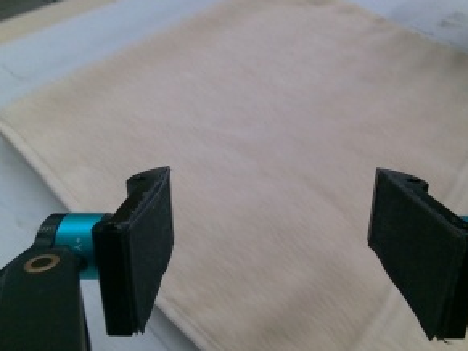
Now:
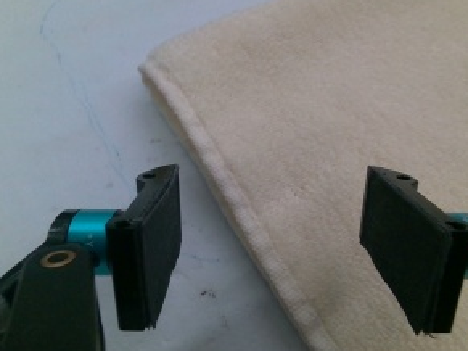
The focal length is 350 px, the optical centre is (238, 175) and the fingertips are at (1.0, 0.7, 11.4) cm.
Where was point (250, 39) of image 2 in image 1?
[56, 94]
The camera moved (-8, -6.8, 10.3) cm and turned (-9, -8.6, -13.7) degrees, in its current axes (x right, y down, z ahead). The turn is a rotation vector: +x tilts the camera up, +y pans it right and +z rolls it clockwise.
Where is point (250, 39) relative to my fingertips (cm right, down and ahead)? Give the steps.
Same point in image 1: (56, 94)
Lens distortion: small
Corrected for the turn = (56, 94) rotated by (9, 8.6, 13.7) degrees = (140, 5)
Parallax in x = 140 − 250 = -110 px
Pixels from centre = 140 − 238 = -98 px
Depth = (focal length × move right − pixels from centre × move ahead) / parallax = (350 × (-8) − (-98) × 10.3) / (-110) = (-2800 − (-1009.4)) / (-110) = -1790.6 / (-110) = 16.3 cm
Right of the camera = (x − centre x) × depth / focal length = (250 − 238) × 16.3 / 350 = 0.6 cm
Down from the camera = (y − centre y) × depth / focal length = (39 − 175) × 16.3 / 350 = -6.3 cm
Offset = (right, down, depth) − fingertips = (0.6, -6.3, 16.3) − (1.0, 0.7, 11.4) = (-0.4, -7.0, 4.9) cm
Would closing now pinch that exact spot? no
